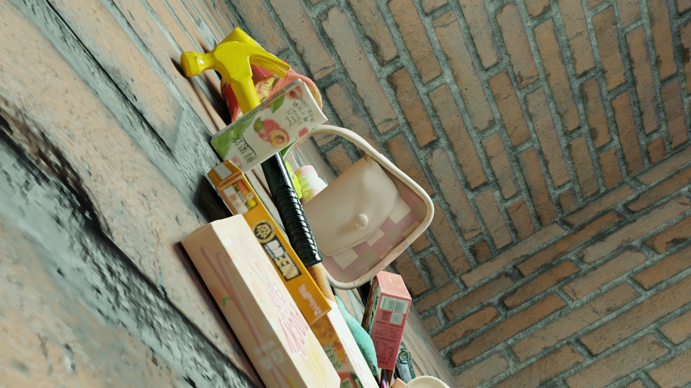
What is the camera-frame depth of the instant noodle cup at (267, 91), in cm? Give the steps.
Opposite edges: (223, 96), (315, 83)
Physical size across the line of sight ≈ 14.0 cm
Size in the image = sqrt((315 - 223)^2 + (96 - 83)^2) = 93 px
Focal length ≈ 500 px
Distance from the camera = focal length * physical size / size in the image = 500 * 14.0 / 93 = 75.3 cm
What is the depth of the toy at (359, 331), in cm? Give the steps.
Opposite edges: (336, 295), (377, 375)
Physical size across the line of sight ≈ 11.4 cm
Size in the image = sqrt((377 - 336)^2 + (375 - 295)^2) = 90 px
Distance from the camera = focal length * physical size / size in the image = 500 * 11.4 / 90 = 63.3 cm
